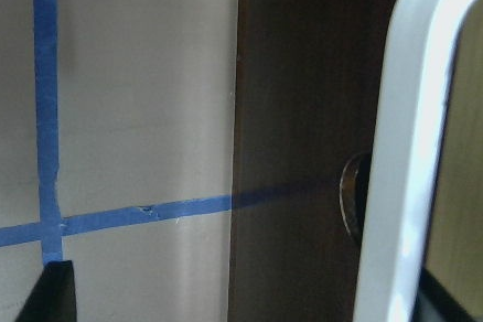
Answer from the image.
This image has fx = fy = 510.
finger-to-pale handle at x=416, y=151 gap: 7.2 cm
